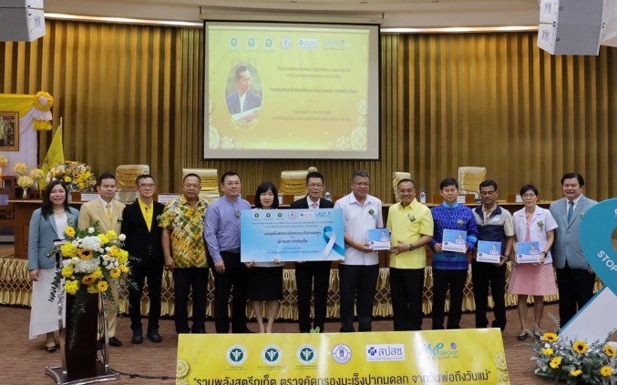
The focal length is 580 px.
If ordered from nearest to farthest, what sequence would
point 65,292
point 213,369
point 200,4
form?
1. point 213,369
2. point 65,292
3. point 200,4

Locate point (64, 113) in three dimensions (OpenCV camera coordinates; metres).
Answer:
(-4.09, -1.33, 9.77)

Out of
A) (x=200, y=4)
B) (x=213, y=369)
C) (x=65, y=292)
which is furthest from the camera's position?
(x=200, y=4)

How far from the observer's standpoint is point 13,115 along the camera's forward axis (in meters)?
9.35

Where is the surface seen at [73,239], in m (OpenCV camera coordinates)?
(-1.50, 0.30, 3.72)

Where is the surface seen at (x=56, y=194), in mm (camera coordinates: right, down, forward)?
(-1888, 14, 4379)

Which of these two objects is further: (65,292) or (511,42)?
(511,42)

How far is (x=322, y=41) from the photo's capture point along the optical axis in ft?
31.1

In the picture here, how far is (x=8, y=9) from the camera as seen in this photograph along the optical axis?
5.36 meters

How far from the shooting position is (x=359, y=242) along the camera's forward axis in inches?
173

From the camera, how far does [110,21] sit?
9717mm

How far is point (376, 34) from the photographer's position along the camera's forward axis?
955cm

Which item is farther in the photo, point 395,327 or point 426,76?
point 426,76

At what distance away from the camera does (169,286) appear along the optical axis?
564 cm

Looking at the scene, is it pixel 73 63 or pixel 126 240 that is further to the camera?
pixel 73 63

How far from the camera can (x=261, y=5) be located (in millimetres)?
9312

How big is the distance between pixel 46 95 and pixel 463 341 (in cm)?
830

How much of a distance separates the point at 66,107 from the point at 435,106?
20.8ft

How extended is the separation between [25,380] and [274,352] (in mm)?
1860

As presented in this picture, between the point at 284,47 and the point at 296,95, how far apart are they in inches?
30.9

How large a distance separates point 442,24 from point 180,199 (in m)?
6.83

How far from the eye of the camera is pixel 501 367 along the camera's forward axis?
308 centimetres

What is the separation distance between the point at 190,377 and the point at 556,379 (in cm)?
227
